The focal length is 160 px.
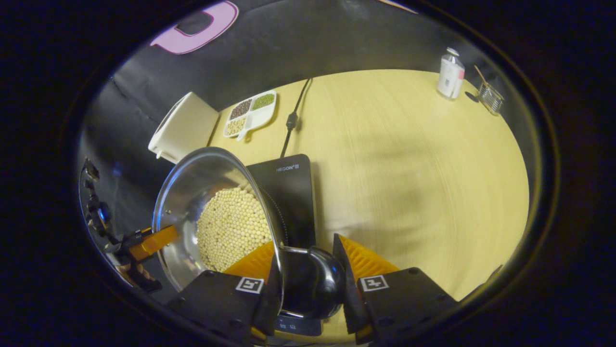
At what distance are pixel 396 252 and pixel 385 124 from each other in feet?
0.804

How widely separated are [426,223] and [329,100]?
1.088 feet

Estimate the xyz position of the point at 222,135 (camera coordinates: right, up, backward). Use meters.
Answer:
(-0.238, 0.132, -0.364)

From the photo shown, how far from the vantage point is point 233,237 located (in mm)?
181

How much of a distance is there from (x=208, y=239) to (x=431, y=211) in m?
0.351

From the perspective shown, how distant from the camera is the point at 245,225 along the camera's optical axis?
18.2cm

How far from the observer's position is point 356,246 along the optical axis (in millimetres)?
114

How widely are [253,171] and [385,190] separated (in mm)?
197

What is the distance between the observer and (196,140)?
0.323m

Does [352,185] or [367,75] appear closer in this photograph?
[352,185]

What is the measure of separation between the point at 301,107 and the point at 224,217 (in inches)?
11.87

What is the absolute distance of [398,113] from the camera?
24.6 cm

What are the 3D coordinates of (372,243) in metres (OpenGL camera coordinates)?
(0.089, -0.104, -0.184)

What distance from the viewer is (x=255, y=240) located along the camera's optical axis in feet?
0.554

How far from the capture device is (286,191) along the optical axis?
188mm

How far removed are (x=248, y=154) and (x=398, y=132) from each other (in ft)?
0.983

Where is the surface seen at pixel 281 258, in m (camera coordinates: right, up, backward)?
(-0.021, -0.070, -0.103)

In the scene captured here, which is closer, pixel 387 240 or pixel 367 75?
pixel 387 240

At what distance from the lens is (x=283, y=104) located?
345 millimetres

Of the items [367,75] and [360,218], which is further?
[367,75]

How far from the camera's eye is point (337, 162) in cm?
24.7
